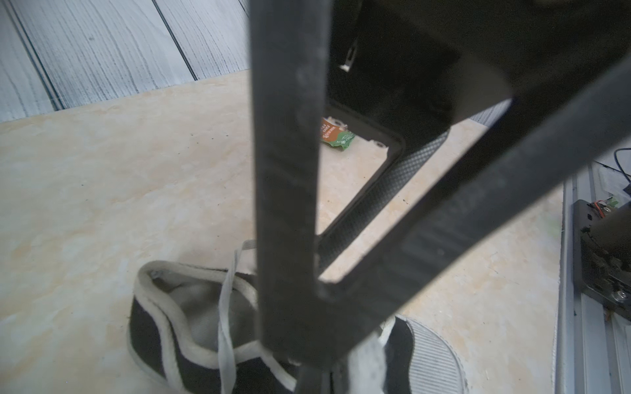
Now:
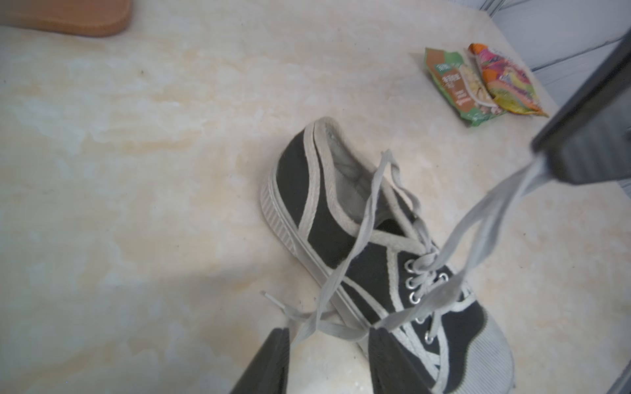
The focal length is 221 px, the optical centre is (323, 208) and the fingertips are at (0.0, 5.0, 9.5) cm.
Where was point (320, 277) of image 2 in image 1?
out of view
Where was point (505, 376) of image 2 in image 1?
[453, 381]
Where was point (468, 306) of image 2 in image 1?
[390, 332]
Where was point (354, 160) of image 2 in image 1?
[201, 280]
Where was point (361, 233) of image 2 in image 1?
[221, 362]
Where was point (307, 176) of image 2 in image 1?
[156, 329]
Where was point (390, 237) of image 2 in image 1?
[257, 346]
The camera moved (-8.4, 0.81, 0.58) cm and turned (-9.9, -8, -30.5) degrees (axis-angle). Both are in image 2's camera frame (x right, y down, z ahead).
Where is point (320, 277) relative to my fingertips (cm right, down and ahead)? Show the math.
Match in image 1: out of view, so can't triangulate
Estimated depth ≈ 16.2 cm
Right of the camera ≈ -0.2 cm
Down from the camera ≈ 4.8 cm
Offset = (right, down, depth) − fingertips = (-0.2, 4.8, 16.2) − (0.0, 5.0, 9.5) = (-0.2, -0.2, 6.7) cm
Would closing now pinch that exact spot? no
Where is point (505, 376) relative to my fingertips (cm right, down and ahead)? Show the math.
Match in image 1: (453, 381)
Lens distortion: small
With the camera's turn undone = (453, 381) rotated by (9.9, 8, 30.5) degrees = (383, 380)
Disparity in x = 383 − 505 = -122 px
Pixels from centre = 383 − 323 = 60 px
Depth = (focal length × move right − pixels from centre × move ahead) / disparity = (221 × (-8.4) − 60 × 0.58) / (-122) = (-1856.4 − 34.8) / (-122) = -1891.2 / (-122) = 15.5 cm
Right of the camera ≈ 12.8 cm
Down from the camera ≈ 11.1 cm
Offset = (right, down, depth) − fingertips = (12.8, 11.1, 15.5) − (0.0, 5.0, 9.5) = (12.8, 6.1, 6.0) cm
Would closing now pinch that exact spot? no
